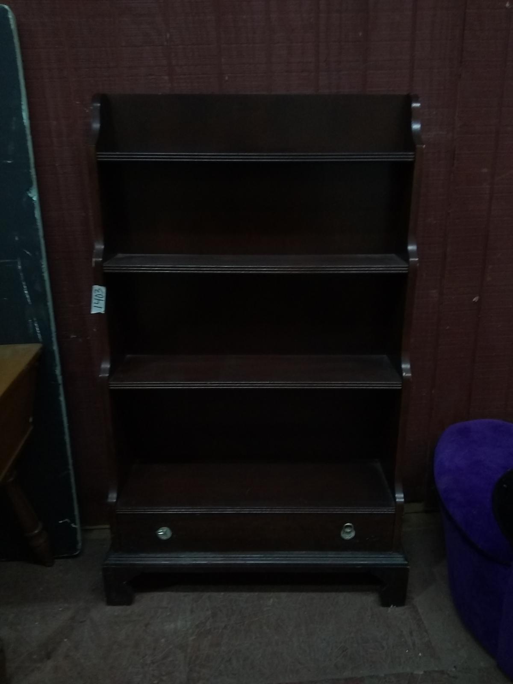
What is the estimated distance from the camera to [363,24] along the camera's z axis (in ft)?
5.49

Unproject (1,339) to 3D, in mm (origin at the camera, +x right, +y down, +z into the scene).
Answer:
(-816, -9, 1782)

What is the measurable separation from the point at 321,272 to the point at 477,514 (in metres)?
0.83

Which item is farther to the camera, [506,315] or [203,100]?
[506,315]

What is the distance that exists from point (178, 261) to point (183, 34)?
688 mm

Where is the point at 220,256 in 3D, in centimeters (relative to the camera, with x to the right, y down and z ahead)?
(-11, -27, 174)

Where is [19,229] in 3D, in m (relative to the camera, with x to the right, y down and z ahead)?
(-0.72, -0.34, 1.70)

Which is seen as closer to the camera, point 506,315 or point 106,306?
point 106,306

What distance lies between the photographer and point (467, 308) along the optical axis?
1955 millimetres

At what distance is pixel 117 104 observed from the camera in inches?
64.4

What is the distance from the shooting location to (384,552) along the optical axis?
1.76 m

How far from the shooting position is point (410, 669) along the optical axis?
5.17 ft

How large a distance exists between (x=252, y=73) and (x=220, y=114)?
0.18 meters

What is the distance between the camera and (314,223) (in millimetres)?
1759

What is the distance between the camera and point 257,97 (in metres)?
1.64

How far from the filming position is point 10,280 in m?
1.73

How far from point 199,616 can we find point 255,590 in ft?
0.67

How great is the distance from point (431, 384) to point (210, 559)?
99 cm

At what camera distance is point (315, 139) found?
1.69 meters

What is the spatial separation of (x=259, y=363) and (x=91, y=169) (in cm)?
78

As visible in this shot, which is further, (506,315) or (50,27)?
(506,315)
